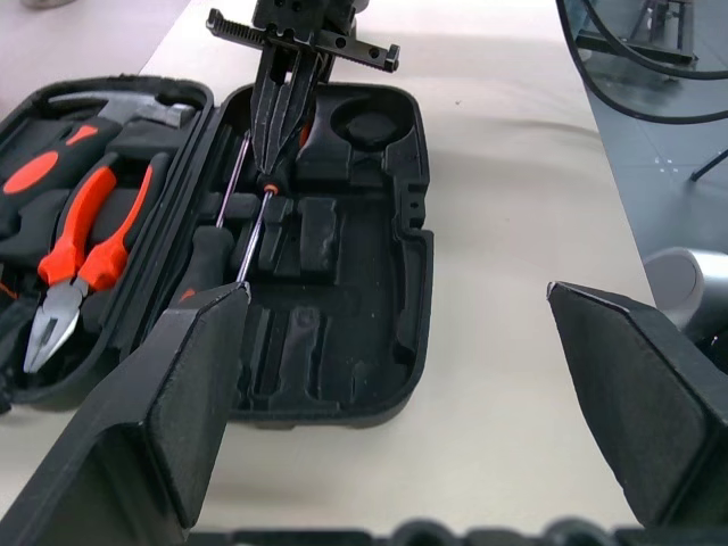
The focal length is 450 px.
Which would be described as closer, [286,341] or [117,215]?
[286,341]

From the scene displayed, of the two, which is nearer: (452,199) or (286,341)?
(286,341)

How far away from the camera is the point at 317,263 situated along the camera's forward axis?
24.1 centimetres

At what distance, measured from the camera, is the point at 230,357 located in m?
0.090

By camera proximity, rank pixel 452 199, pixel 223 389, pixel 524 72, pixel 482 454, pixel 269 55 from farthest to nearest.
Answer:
pixel 524 72, pixel 452 199, pixel 269 55, pixel 482 454, pixel 223 389

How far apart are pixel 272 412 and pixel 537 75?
0.356m

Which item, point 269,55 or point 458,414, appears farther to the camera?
point 269,55

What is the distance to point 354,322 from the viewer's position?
234 mm

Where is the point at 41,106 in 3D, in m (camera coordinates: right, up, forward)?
(-0.238, 0.125, 0.327)

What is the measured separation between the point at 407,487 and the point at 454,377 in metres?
0.057

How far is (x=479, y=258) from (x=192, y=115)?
22.5cm

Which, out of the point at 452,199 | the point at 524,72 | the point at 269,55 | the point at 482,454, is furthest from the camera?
the point at 524,72

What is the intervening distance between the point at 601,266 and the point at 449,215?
9.5cm

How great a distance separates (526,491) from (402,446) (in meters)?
0.056

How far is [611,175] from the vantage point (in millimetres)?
309

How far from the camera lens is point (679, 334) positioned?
7.1 centimetres

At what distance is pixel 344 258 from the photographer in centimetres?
26.0

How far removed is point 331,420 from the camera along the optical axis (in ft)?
0.623

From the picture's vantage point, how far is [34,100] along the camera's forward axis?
1.064 ft

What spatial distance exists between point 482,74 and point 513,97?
0.133 feet

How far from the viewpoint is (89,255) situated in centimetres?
25.1

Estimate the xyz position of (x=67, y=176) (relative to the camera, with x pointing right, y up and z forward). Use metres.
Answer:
(-0.186, 0.062, 0.278)

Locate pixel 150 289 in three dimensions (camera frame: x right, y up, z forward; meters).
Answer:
(-0.107, -0.007, 0.224)
